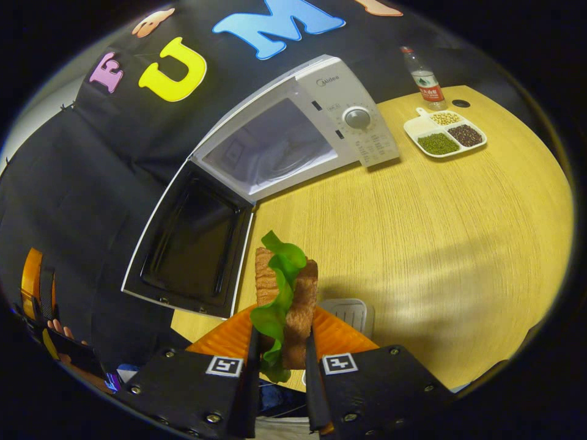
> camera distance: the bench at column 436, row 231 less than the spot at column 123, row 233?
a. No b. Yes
b. Yes
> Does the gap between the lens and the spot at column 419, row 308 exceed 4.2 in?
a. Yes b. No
a. Yes
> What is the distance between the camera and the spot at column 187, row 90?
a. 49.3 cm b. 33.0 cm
a. 49.3 cm
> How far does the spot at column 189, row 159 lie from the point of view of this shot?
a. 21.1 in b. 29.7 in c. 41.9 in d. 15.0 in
d. 15.0 in
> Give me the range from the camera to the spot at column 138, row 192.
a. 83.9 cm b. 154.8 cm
a. 83.9 cm
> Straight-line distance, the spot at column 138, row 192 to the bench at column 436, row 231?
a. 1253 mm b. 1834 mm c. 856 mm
a. 1253 mm
